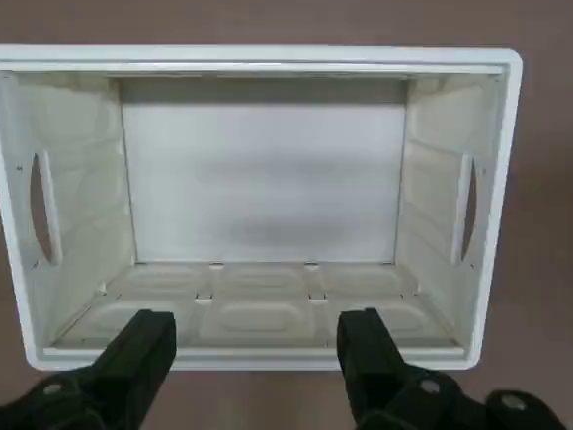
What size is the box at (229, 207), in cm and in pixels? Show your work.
Actual size ≈ 41.8 cm
Endpoints: (0, 207), (501, 207)
Size in the image = 501 − 0 = 501 px
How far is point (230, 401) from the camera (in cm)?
61.2
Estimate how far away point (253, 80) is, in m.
0.475
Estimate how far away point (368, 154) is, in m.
0.499
